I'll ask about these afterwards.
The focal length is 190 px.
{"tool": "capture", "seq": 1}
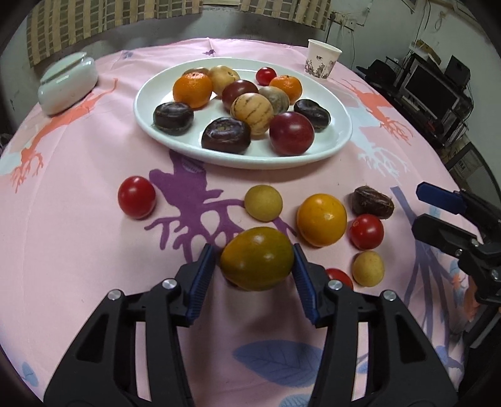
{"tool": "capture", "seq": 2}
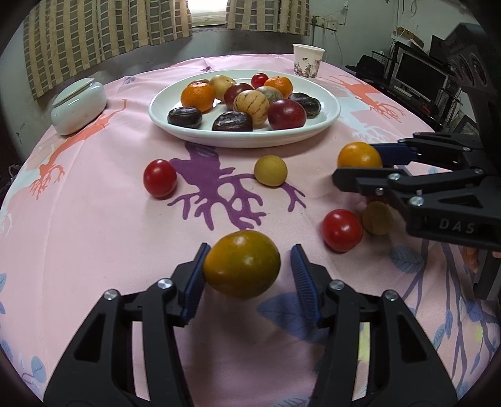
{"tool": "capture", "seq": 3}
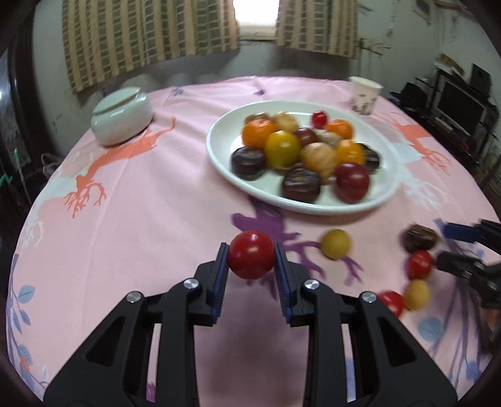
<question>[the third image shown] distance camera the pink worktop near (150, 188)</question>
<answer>8.2 inches</answer>
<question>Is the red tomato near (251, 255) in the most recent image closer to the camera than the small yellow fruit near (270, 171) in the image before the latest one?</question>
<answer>yes</answer>
